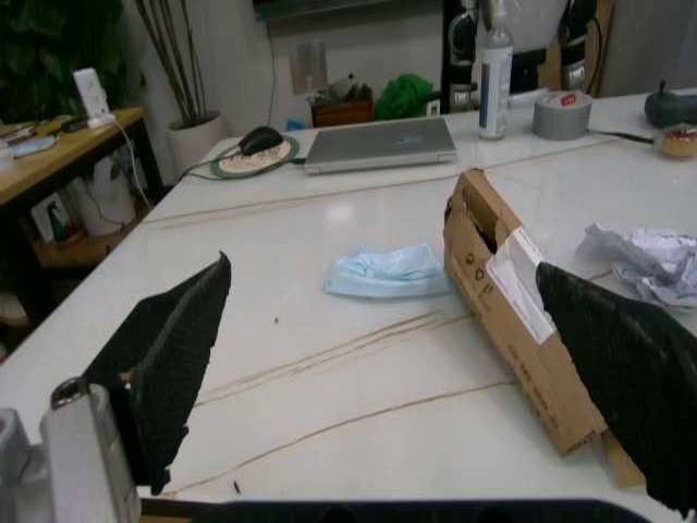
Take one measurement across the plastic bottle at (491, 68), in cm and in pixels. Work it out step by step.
Real size: about 5.3 cm
Edge pixels: (481, 68), (509, 70)
Size in the image = sqrt((509 - 481)^2 + (70 - 68)^2) = 28 px
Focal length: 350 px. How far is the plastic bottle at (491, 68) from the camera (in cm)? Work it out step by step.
Depth = focal length * real size / size in the image = 350 * 5.3 / 28 = 66.2 cm
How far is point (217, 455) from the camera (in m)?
0.318
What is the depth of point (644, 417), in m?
0.080
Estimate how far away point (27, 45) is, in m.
2.005
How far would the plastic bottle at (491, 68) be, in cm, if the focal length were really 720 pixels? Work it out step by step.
Depth = focal length * real size / size in the image = 720 * 5.3 / 28 = 136.3 cm
